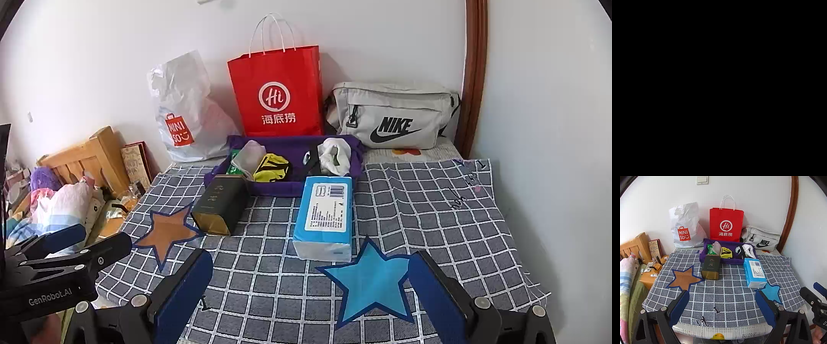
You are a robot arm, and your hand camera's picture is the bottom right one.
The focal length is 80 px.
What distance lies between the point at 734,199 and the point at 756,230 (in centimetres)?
29.9

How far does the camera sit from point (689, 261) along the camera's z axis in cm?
47.9

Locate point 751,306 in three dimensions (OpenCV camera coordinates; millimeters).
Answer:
(118, 193, 301)

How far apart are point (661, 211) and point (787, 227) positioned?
1.18 m

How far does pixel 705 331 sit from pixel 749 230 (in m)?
0.66

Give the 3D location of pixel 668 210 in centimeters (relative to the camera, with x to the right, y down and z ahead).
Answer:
(-46.6, -43.8, 51.9)

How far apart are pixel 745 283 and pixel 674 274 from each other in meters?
0.37

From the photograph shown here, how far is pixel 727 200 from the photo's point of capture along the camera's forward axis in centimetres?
53.3

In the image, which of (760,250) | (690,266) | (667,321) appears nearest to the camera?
(667,321)

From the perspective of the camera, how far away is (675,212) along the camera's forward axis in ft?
1.28

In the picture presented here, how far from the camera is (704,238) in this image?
1.928ft

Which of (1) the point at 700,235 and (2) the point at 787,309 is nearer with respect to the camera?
(2) the point at 787,309

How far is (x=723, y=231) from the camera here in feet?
1.89

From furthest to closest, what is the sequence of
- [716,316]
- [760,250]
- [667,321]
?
[760,250] → [716,316] → [667,321]

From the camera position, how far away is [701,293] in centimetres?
32.7

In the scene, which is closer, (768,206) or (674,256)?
(674,256)

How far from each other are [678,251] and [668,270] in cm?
18.3

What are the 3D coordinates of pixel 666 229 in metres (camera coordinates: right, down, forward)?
(-0.531, -0.305, 0.624)

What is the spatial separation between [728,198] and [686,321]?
77.7 centimetres

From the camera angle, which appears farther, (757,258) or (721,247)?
(721,247)

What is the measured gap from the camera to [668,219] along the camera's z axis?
1.877 feet

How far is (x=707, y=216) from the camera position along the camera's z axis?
603mm

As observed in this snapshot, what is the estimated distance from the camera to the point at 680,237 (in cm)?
50.5
